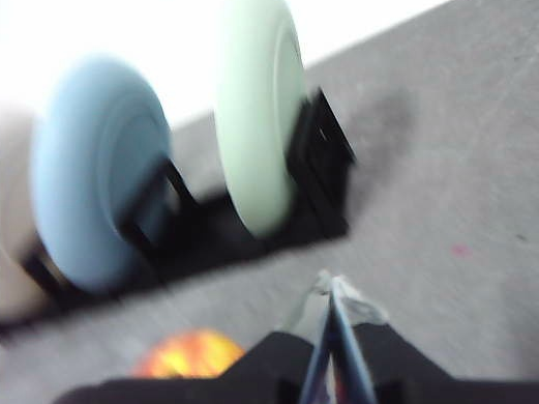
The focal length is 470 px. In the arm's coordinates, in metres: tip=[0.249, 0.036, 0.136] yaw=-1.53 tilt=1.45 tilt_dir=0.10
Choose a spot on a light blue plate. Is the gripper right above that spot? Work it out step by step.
Light blue plate: pixel (101, 137)
Where the gripper would land: below the image
Error right in the image ≈ -0.178 m
Error up in the image ≈ 0.228 m
Image right, in the arm's axes = (cos(yaw), sin(yaw)) = (cos(-1.53), sin(-1.53)) = (0.041, -0.999)
Image up, in the arm's axes = (-sin(yaw), cos(yaw)) = (0.999, 0.041)
Move = error right * image right + error up * image up = -0.178 * (0.041, -0.999) + 0.228 * (0.999, 0.041) = (0.220, 0.187) m
Goal = tip + move = (0.249, 0.036) + (0.220, 0.187) = (0.469, 0.223) m
Distance to move = sqrt(0.220^2 + 0.187^2) = 0.289 m
Lined up (within 0.02 m)? 0.289 >= 0.02, so no
